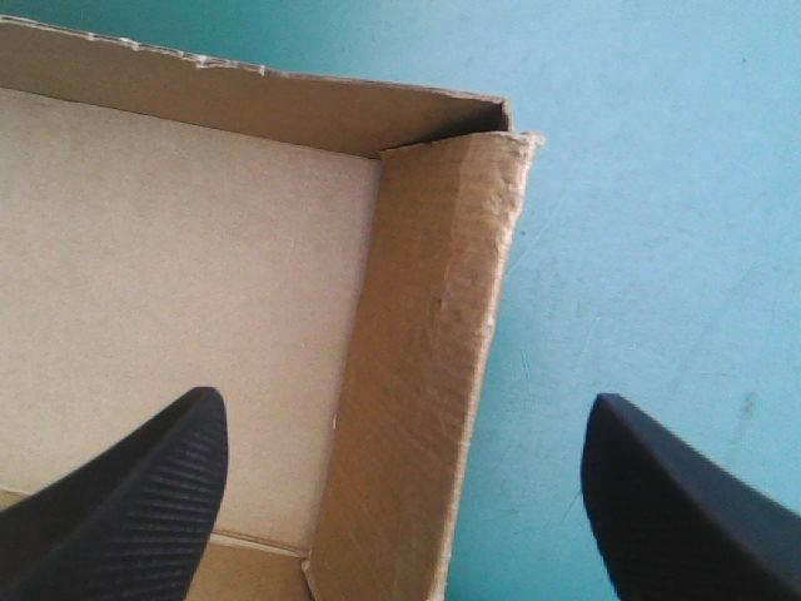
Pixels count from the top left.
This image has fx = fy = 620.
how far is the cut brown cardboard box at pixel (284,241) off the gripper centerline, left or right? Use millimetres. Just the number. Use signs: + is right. -51
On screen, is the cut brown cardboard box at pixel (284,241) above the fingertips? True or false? True
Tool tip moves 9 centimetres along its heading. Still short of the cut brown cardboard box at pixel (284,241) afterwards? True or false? True
